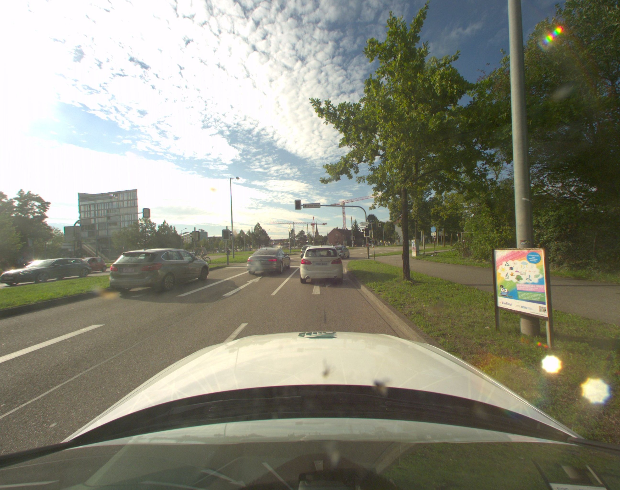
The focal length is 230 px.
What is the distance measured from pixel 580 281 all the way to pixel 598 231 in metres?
1.71

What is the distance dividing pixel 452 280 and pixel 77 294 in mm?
12317

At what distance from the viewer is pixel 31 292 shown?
309 inches

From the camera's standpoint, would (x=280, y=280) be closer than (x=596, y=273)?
No

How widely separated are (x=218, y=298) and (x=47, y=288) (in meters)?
7.08

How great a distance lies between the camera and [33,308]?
6096mm

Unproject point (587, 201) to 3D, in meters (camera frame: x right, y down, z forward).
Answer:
(8.62, -1.32, 7.31)

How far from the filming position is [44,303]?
631 centimetres

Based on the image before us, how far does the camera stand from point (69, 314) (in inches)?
222

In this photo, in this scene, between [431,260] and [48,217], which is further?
[48,217]

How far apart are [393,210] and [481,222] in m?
21.7

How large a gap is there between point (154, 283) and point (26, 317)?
273 cm

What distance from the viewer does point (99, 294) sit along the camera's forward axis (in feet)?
25.9

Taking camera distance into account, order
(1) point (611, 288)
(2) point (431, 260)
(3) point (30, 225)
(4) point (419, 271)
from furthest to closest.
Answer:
1. (3) point (30, 225)
2. (2) point (431, 260)
3. (4) point (419, 271)
4. (1) point (611, 288)

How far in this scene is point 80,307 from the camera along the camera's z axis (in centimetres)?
637

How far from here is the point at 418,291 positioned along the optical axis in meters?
6.29

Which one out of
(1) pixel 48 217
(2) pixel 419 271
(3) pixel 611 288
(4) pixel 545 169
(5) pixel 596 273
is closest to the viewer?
(3) pixel 611 288

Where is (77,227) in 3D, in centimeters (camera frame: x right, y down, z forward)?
(-2445, -163, 2398)

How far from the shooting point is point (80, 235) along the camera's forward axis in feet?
79.5

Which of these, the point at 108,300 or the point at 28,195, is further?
the point at 28,195

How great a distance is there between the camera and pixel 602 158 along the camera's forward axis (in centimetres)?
640

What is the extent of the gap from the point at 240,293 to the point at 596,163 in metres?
11.4

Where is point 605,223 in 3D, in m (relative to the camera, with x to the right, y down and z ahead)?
(8.35, -0.56, 6.64)
